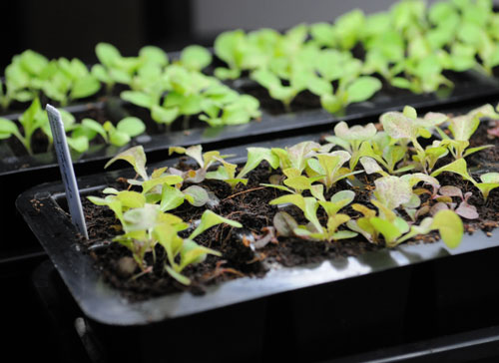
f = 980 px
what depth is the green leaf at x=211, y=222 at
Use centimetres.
59.8
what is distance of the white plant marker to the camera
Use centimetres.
61.1
